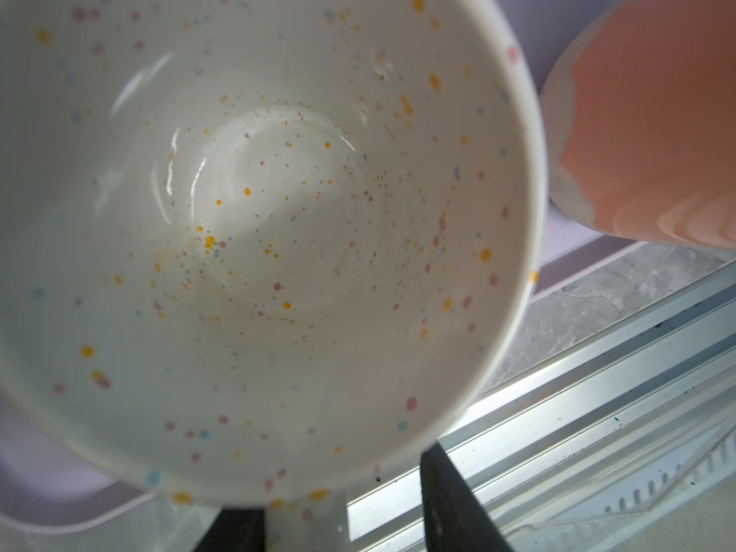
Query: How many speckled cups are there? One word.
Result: One
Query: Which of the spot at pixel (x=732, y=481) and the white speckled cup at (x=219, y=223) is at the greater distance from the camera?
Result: The spot at pixel (x=732, y=481)
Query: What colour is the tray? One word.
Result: Lilac
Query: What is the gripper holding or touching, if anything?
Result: The gripper's fingers are around the handle of the white speckled cup.
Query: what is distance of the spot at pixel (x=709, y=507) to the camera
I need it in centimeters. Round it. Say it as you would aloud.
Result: Twenty-three centimetres
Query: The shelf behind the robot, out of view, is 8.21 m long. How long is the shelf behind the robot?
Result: The shelf behind the robot is 8.21 m long.
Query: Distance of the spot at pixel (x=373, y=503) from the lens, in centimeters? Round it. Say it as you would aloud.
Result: Eighteen centimetres
